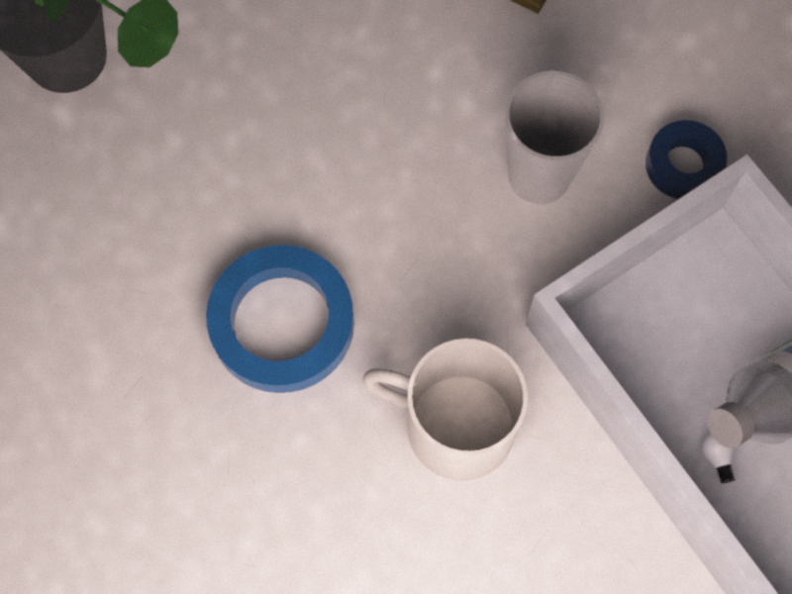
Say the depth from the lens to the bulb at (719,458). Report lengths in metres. approximately 0.943 m
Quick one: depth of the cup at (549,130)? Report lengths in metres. approximately 1.017 m
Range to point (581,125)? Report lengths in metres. approximately 0.981 m
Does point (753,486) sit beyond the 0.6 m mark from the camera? yes
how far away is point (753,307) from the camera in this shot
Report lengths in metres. approximately 1.001 m
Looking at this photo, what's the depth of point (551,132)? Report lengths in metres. approximately 1.019 m
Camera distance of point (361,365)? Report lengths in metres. approximately 0.991 m
